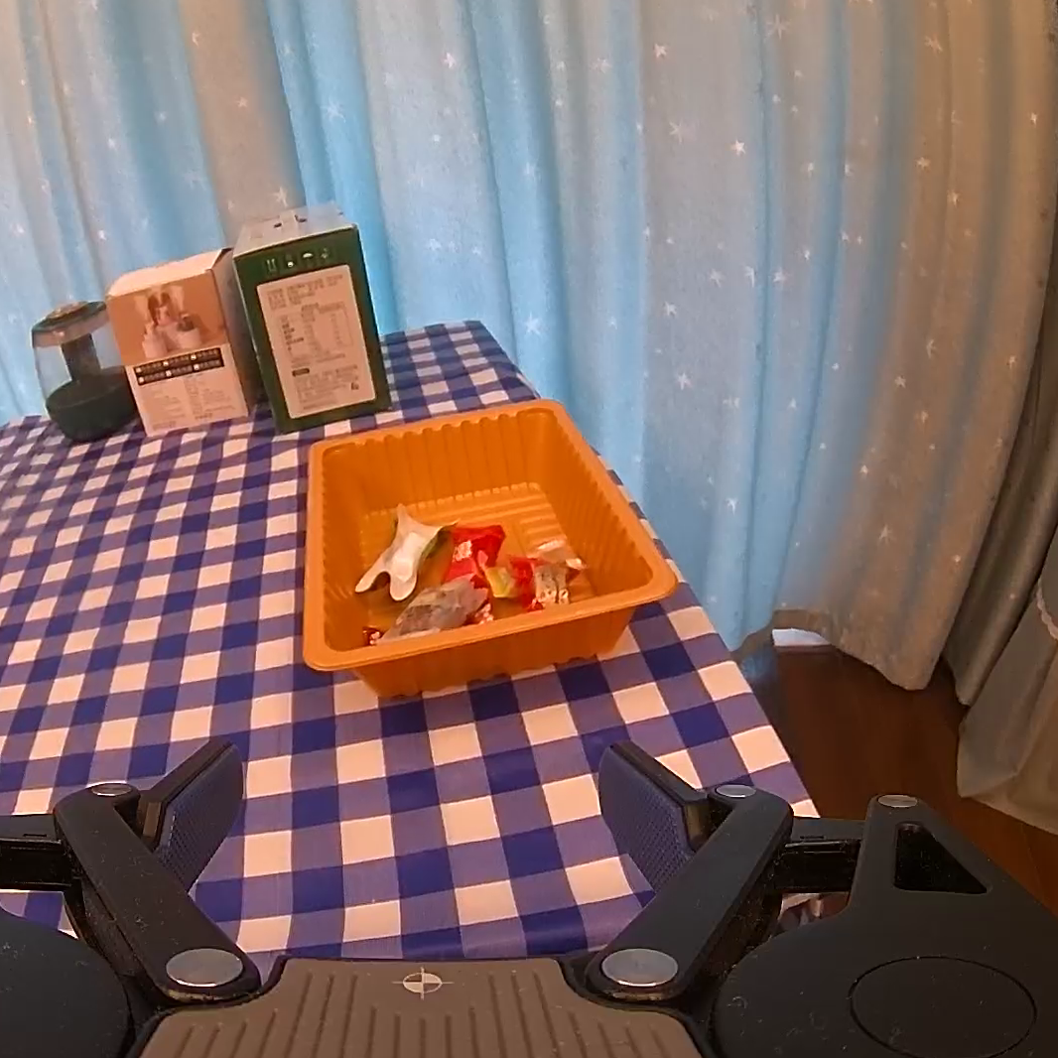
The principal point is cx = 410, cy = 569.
Q1. What would the coordinates of the red snack packet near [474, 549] be in the camera's reference frame (x right, y down, z forward), in mm?
A1. 39, -20, 519

